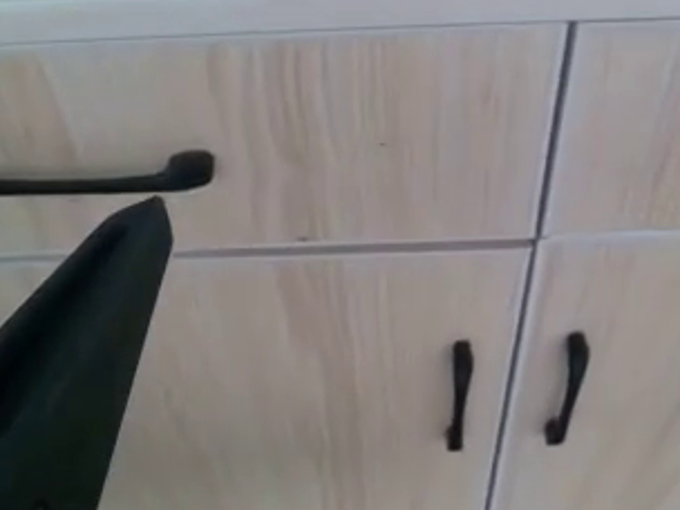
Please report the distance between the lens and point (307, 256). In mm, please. 415 mm or so.
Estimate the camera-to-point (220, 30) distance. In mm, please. 309 mm or so.
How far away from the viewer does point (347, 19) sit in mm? 305 mm.
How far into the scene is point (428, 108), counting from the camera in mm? Roughly 329 mm.
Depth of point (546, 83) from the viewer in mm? About 318 mm from the camera.
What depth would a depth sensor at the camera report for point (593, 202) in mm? 379 mm, roughly.
